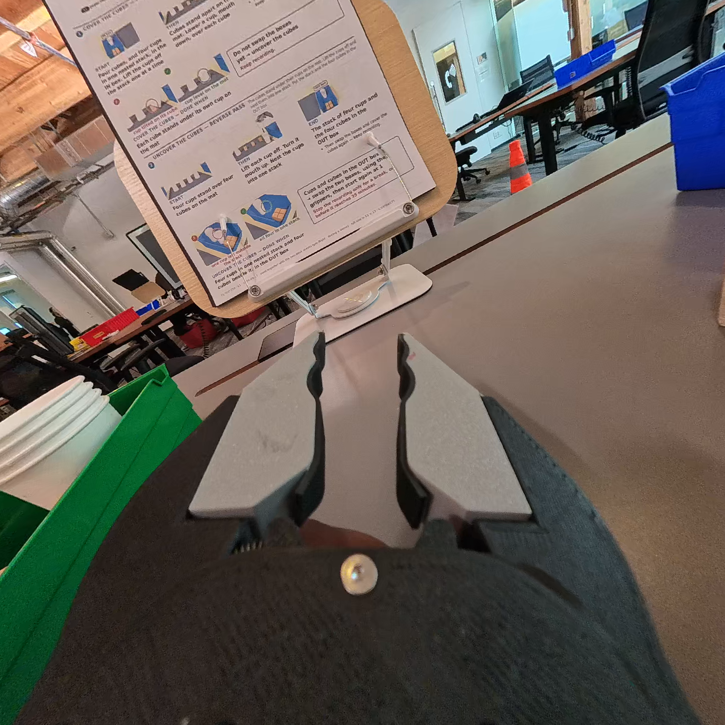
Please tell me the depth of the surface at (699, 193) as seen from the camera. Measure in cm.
It's about 30.8 centimetres away.
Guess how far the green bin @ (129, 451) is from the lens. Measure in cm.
Roughly 21.8 centimetres from the viewpoint.
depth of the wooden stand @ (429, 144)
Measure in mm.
It's about 336 millimetres away.
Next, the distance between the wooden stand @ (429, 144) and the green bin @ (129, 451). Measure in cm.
Somewhere around 40.6 centimetres.
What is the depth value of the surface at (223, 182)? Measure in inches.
Estimated at 13.3 inches.
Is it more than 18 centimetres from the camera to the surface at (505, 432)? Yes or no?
No.
